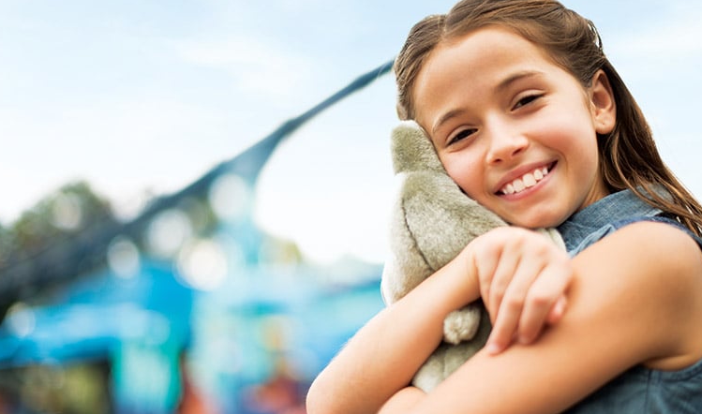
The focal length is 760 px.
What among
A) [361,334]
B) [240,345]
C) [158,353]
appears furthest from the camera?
[158,353]

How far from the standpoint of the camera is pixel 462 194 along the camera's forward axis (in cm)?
77

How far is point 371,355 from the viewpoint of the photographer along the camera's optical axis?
73cm

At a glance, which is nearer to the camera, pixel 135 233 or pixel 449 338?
pixel 449 338

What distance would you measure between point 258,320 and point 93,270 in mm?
3840

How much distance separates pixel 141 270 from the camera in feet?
26.5

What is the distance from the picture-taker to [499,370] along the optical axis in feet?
2.01

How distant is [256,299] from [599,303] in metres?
5.30

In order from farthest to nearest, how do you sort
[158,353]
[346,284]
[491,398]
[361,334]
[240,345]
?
[158,353], [240,345], [346,284], [361,334], [491,398]

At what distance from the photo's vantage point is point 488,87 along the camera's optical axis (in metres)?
0.78

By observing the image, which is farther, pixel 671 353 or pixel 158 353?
pixel 158 353

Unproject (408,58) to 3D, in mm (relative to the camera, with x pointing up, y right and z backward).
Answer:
(177, 68, -901)

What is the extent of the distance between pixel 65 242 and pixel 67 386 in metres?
2.63

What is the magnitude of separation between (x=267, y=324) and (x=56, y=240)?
7.26m

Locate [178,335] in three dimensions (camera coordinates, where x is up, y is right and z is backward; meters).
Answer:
(-1.22, -1.64, -7.16)

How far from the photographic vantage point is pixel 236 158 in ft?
22.9

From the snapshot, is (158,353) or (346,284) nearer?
(346,284)

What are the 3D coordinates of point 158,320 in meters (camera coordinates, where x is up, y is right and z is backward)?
(-1.09, -1.84, -7.22)

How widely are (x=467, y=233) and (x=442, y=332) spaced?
0.10m

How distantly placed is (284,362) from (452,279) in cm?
561

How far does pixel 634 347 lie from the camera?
24.7 inches

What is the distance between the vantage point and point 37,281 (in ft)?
30.9

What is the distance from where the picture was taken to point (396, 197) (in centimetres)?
78
